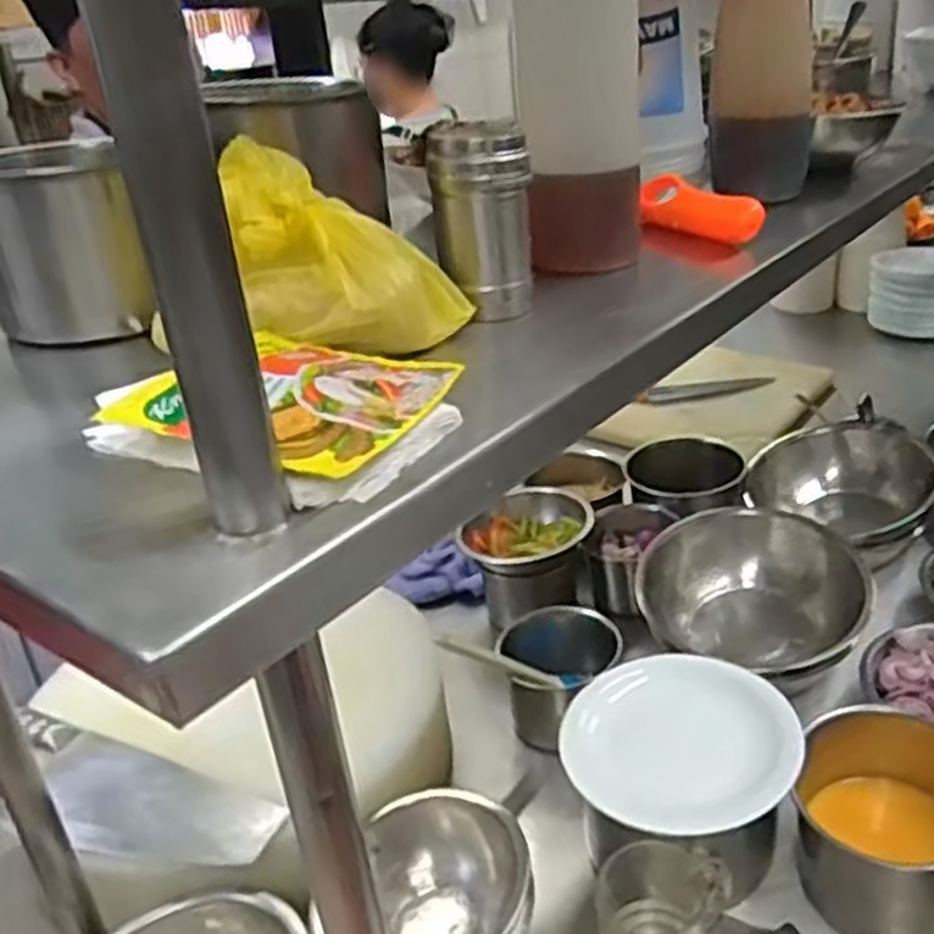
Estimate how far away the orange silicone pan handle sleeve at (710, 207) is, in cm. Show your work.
Edges: (639, 194), (763, 225)
Physical size ≈ 8.7 cm
Size in the image = √((763 - 639)² + (225 - 194)²) = 128 px
Focal length ≈ 920 px
Depth = focal length × physical size / size in the image = 920 × 8.7 / 128 = 62.5 cm
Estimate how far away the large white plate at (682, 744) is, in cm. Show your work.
Edges: (558, 747), (805, 748)
Physical size ≈ 19.4 cm
Size in the image = √((805 - 558)² + (748 - 747)²) = 247 px
Depth = focal length × physical size / size in the image = 920 × 19.4 / 247 = 72.3 cm
